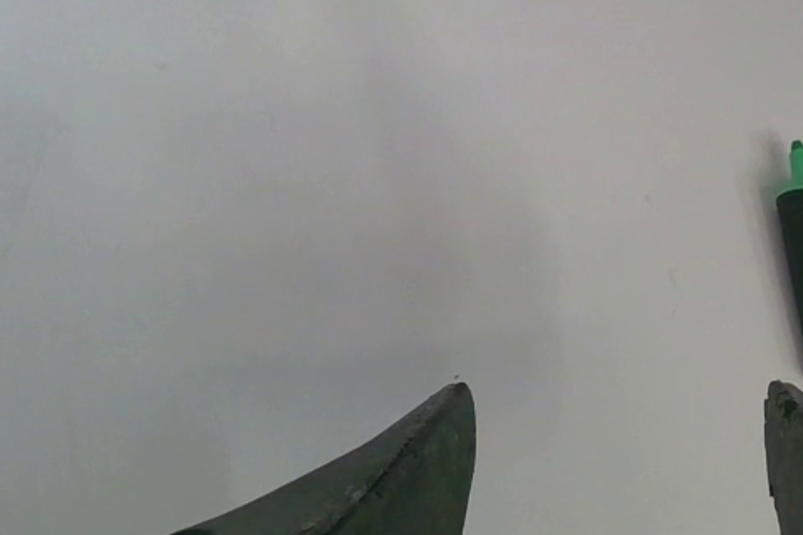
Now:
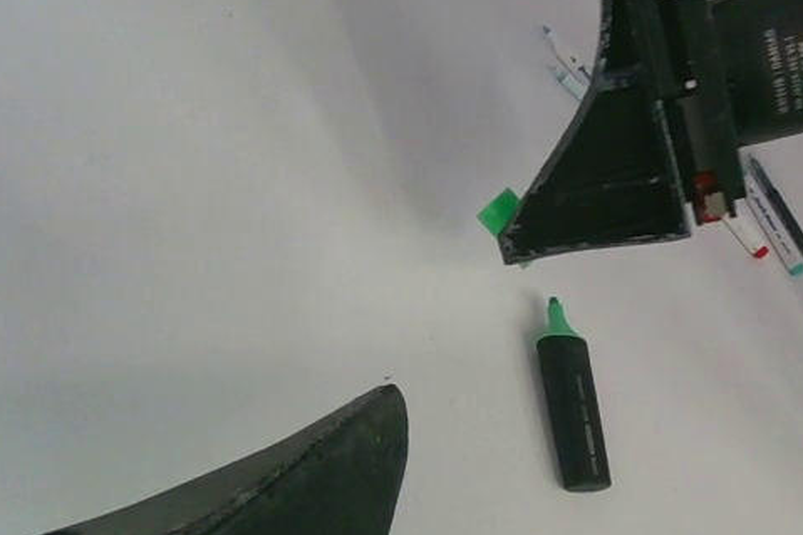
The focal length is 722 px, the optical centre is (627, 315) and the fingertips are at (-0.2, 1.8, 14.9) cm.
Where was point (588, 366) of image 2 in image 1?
out of view
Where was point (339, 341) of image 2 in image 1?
[538, 209]
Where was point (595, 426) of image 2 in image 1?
out of view
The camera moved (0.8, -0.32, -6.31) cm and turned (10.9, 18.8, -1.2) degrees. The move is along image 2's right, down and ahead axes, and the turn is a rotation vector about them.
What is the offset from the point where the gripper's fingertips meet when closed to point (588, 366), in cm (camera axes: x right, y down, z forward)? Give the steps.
Same point in image 1: out of view, so can't triangulate
Depth: about 35.1 cm
Right of the camera = (x - centre x) * depth / focal length = (588 - 627) * 35.1 / 722 = -1.9 cm
Down from the camera = (y - centre y) * depth / focal length = (366 - 315) * 35.1 / 722 = 2.5 cm
From the fingertips = (right, down, depth) - fingertips = (-1.9, 2.5, 35.1) - (-0.2, 1.8, 14.9) = (-1.7, 0.7, 20.2) cm
Between the fingers? no
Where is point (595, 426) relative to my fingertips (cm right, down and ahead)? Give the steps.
Same point in image 1: out of view, so can't triangulate
Depth: about 33.3 cm
Right of the camera = (x - centre x) * depth / focal length = (595 - 627) * 33.3 / 722 = -1.5 cm
Down from the camera = (y - centre y) * depth / focal length = (426 - 315) * 33.3 / 722 = 5.1 cm
From the fingertips = (right, down, depth) - fingertips = (-1.5, 5.1, 33.3) - (-0.2, 1.8, 14.9) = (-1.3, 3.3, 18.4) cm
Between the fingers? no
